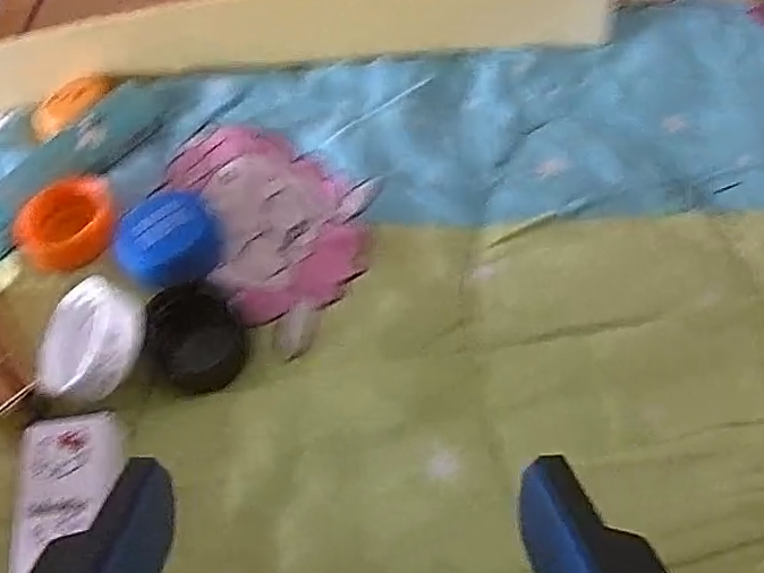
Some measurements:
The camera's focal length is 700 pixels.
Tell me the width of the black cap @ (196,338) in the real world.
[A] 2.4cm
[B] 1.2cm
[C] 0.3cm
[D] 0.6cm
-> [A]
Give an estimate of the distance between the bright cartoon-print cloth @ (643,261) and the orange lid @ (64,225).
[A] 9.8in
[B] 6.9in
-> [B]
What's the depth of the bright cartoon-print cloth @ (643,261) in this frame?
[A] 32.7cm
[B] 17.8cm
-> [B]
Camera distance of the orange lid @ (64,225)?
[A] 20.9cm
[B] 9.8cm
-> [A]
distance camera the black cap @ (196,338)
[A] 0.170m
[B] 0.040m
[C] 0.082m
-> [A]
